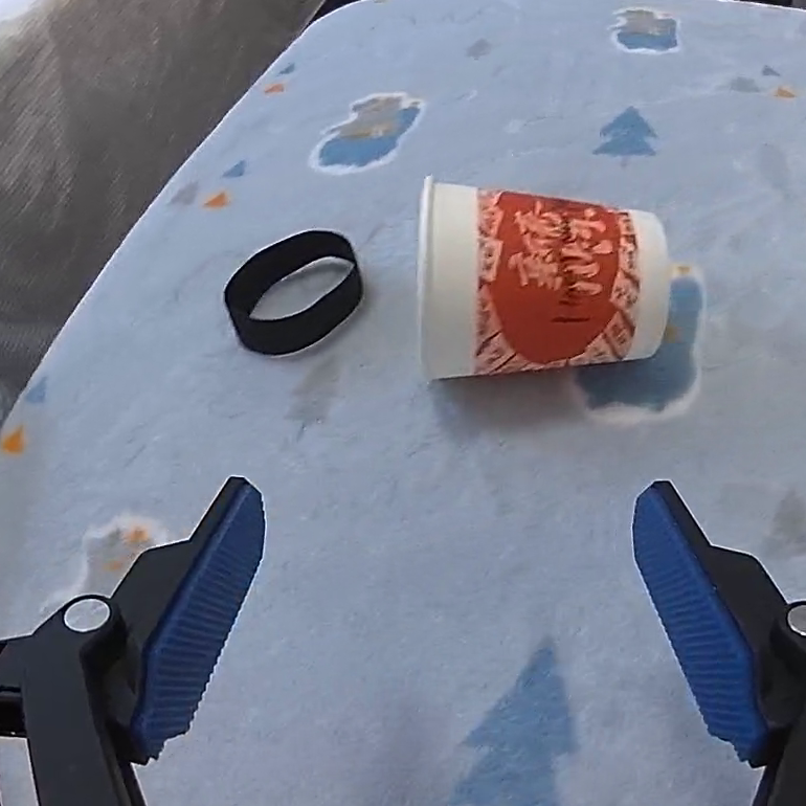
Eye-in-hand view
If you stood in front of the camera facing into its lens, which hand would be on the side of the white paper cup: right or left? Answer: Left
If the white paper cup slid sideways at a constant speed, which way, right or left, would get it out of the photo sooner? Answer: Right
